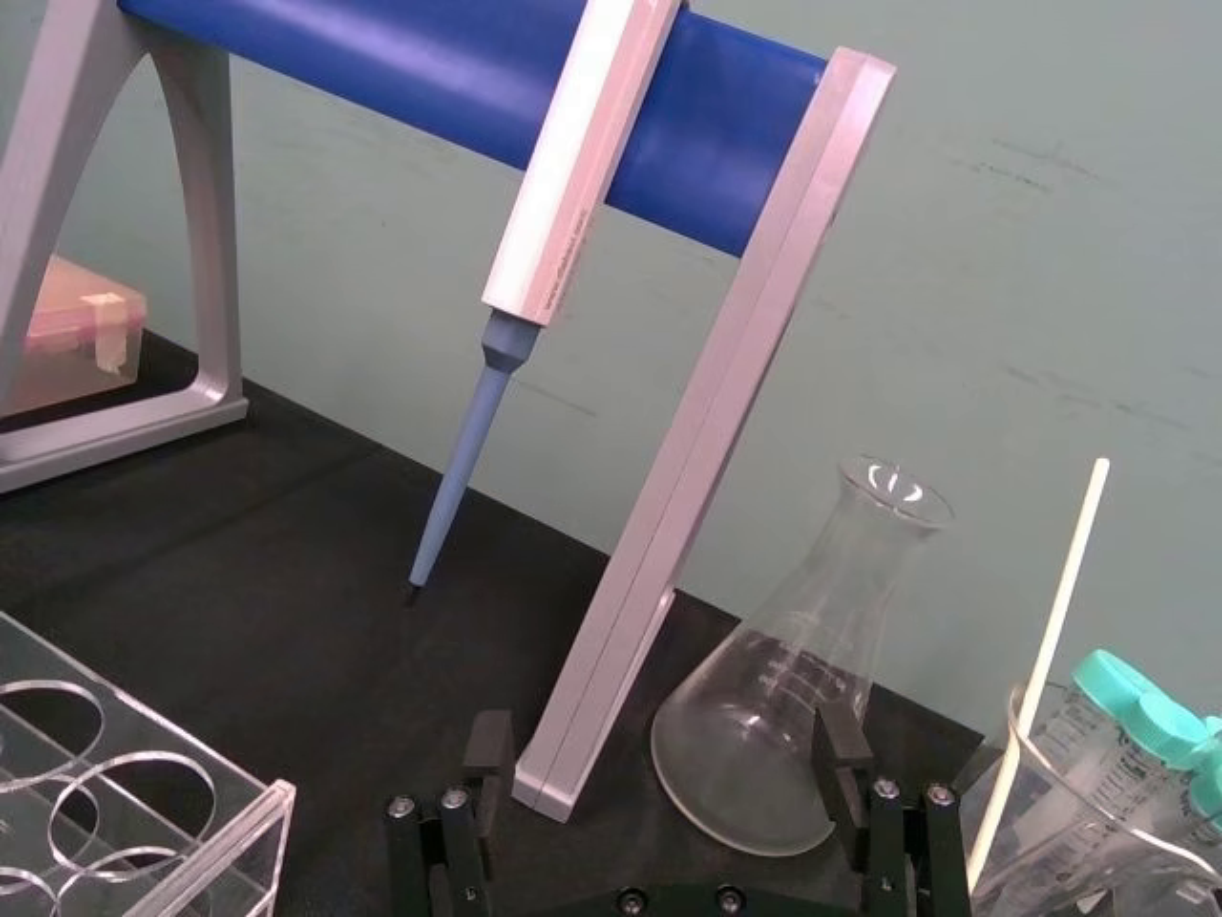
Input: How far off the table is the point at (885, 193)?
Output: 23.3 centimeters
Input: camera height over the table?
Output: 23.6 centimeters
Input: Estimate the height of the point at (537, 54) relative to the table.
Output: 23.8 centimeters
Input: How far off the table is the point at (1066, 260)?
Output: 23.4 centimeters
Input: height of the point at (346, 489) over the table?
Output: 0.0 centimeters
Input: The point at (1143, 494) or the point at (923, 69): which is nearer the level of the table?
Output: the point at (1143, 494)
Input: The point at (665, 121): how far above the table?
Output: 23.2 centimeters
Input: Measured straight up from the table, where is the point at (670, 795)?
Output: 0.0 centimeters
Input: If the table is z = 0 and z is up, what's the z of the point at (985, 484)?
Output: 5.8 centimeters
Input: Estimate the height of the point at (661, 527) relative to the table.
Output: 11.5 centimeters
